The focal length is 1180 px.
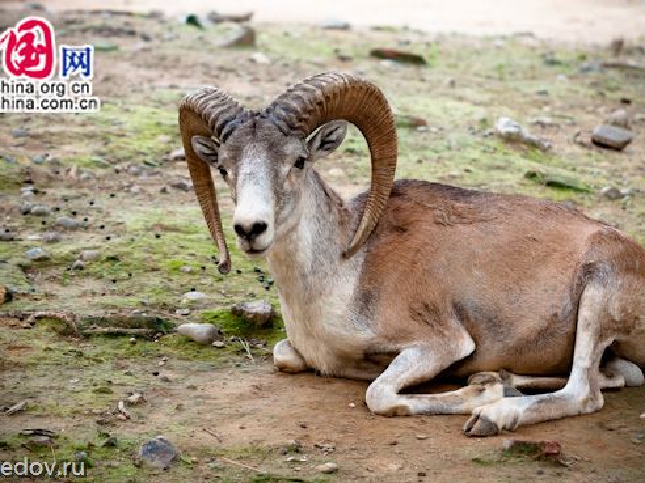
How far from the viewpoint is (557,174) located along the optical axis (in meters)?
15.1

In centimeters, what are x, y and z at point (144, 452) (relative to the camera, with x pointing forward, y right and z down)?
(777, -117, 139)

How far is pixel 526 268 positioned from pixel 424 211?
38.7 inches

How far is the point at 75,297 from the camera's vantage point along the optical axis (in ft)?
34.8

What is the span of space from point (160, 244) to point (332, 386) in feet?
11.4

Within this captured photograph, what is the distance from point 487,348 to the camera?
934 cm

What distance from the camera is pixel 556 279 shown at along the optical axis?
9386 mm

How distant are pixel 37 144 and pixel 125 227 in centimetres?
319

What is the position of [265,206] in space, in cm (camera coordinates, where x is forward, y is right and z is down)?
(853, -41, -26)

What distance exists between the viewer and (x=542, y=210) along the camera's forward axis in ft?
32.4

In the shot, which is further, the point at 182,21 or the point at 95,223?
the point at 182,21

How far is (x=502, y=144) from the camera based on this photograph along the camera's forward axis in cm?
1623

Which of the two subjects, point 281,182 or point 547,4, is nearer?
point 281,182

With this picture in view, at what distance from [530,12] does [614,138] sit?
12.0 metres

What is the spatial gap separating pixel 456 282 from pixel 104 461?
325cm

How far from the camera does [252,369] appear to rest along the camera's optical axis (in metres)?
9.62

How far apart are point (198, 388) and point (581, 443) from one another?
2.94 meters

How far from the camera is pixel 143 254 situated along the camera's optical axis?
38.4 ft

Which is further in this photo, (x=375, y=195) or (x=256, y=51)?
(x=256, y=51)

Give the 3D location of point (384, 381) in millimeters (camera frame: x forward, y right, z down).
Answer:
(8817, 467, 1053)

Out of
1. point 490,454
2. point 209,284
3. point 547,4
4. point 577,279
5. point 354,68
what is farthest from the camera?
point 547,4

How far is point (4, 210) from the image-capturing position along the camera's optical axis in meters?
12.7

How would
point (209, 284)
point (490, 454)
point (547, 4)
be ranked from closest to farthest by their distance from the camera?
1. point (490, 454)
2. point (209, 284)
3. point (547, 4)
